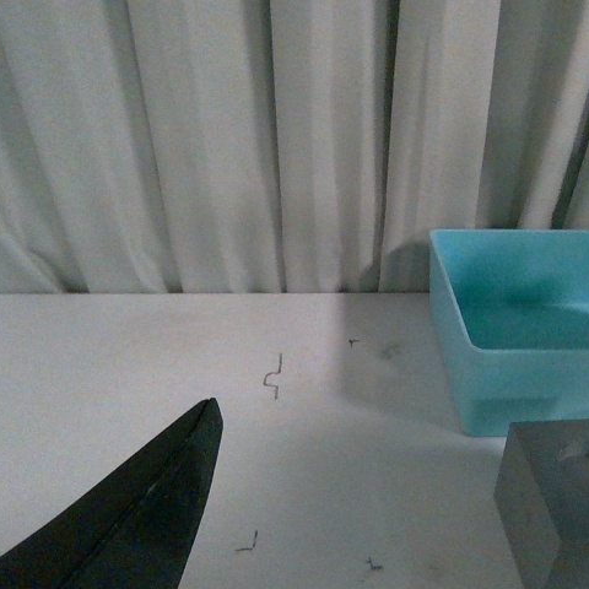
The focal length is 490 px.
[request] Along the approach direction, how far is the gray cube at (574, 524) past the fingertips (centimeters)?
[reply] 9.4cm in the pointing direction.
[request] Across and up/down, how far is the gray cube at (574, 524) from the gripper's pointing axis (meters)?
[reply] Move 0.107m right and 0.172m down.
